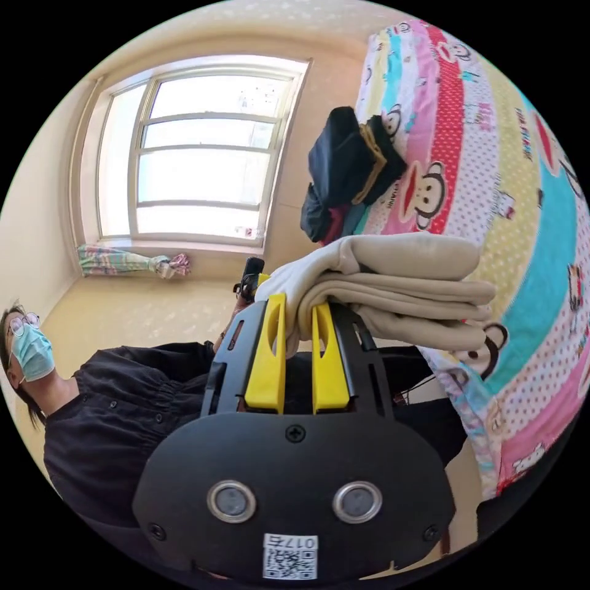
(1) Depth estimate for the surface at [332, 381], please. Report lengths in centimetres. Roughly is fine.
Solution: I'd estimate 7 cm.
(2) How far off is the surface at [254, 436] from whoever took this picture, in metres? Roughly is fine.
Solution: The surface at [254, 436] sits about 0.04 m away.
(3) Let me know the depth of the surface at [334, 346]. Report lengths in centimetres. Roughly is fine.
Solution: That's 8 cm.
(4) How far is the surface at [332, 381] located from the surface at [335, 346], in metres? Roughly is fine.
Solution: Around 0.02 m, point to point.
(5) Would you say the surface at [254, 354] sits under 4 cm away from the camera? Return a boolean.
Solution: False
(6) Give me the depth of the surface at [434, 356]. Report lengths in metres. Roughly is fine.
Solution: 0.24 m.
